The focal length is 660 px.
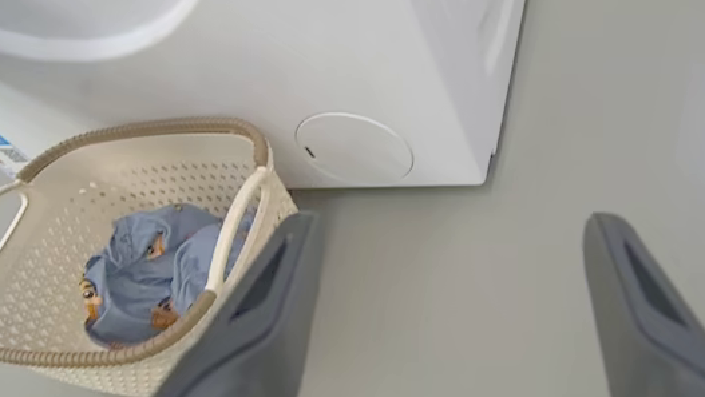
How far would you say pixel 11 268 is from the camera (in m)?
0.642

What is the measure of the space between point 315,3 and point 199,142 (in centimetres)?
22.3

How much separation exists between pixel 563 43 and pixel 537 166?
0.171 meters

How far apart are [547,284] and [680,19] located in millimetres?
335

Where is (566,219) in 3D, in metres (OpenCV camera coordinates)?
(0.184, 0.019, 0.554)

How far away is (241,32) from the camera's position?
497 mm

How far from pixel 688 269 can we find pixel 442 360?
0.203 metres

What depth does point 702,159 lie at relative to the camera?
53.6 cm

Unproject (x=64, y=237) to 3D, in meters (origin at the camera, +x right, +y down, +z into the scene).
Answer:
(-0.280, 0.036, 0.685)

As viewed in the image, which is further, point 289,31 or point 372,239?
point 372,239

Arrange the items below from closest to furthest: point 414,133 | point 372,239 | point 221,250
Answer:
point 221,250 → point 414,133 → point 372,239

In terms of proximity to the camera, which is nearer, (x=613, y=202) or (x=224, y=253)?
(x=224, y=253)

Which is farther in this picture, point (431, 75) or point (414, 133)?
point (414, 133)

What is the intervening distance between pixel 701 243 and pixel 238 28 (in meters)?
0.394

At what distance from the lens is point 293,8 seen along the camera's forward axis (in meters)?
0.460

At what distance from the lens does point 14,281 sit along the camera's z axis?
64.2cm

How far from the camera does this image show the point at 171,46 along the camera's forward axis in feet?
1.756

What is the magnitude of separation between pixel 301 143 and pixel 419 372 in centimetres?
22.2

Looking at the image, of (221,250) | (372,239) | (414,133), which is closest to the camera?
(221,250)

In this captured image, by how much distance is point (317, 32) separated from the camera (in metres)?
0.474

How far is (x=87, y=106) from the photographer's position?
644 millimetres

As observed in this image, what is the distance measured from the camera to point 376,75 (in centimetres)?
49.5

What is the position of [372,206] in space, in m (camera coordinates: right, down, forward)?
(0.020, 0.008, 0.653)
